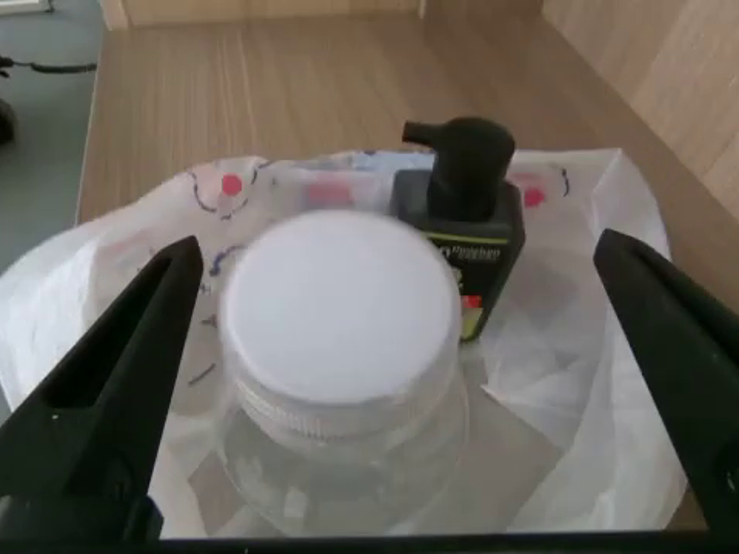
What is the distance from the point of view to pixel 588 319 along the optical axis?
0.277m

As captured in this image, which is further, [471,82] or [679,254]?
[471,82]

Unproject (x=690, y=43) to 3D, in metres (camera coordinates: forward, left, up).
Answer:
(0.423, -0.269, 0.196)

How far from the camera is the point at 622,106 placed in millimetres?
484

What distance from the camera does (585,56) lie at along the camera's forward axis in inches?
21.25

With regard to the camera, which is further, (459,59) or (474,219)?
(459,59)

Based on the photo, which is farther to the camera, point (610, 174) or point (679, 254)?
point (679, 254)

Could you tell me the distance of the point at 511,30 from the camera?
569mm

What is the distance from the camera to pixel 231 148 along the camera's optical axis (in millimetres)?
400

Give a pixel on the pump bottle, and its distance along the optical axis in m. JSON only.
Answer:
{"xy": [459, 216], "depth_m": 0.221}

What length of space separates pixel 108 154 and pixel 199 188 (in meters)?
0.200

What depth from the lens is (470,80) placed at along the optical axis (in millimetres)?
493

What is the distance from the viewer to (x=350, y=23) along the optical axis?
0.544 m

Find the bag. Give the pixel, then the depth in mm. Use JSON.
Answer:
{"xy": [68, 308], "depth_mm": 154}

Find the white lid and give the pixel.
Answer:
(339, 327)

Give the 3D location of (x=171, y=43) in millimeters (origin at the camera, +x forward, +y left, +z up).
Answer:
(494, 198, 234)

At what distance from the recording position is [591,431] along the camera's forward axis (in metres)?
0.250

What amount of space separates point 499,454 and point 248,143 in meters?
0.297

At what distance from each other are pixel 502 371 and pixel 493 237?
0.097 metres

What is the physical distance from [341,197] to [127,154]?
8.21 inches
